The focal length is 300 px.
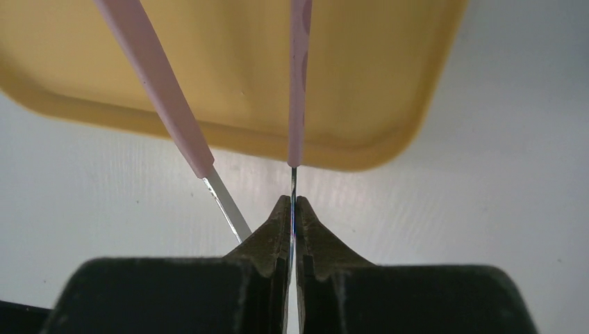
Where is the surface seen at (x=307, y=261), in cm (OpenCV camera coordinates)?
(0.3, 2.3, 7.4)

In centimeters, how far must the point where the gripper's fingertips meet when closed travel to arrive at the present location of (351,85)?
6.5

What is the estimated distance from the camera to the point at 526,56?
0.460 ft

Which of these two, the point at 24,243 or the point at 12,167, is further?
the point at 24,243

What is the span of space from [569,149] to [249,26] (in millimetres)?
179

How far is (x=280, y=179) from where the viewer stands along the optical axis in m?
0.177

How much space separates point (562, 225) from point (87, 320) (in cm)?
23.4

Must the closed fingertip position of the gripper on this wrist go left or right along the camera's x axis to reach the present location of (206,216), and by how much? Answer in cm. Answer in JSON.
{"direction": "left", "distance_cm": 5.6}

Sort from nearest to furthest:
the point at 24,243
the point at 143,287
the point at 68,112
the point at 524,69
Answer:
the point at 143,287, the point at 524,69, the point at 68,112, the point at 24,243

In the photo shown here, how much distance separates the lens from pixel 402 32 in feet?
0.454

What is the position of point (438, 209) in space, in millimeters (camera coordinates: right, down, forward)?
(85, 25, 179)

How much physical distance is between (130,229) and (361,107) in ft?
0.554

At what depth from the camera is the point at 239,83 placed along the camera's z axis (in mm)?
153

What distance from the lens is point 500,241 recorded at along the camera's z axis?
18.6 cm

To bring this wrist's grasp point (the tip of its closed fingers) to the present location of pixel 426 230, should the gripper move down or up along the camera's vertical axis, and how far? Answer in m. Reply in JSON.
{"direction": "down", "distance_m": 0.023}

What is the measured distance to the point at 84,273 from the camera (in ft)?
0.110

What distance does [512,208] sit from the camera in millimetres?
175

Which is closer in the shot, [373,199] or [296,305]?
[373,199]

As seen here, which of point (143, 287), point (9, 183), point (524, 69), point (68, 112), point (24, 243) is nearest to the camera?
point (143, 287)

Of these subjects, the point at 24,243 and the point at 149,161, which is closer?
the point at 149,161

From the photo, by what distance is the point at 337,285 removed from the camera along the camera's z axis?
36 mm

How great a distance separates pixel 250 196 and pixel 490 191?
0.141 meters

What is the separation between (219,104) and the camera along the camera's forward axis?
0.159 m

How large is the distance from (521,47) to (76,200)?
0.265 metres

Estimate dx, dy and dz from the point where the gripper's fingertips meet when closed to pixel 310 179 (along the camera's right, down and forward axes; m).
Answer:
(0.010, -0.009, 0.026)

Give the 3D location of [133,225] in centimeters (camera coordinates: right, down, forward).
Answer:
(-10.9, 3.9, 19.9)
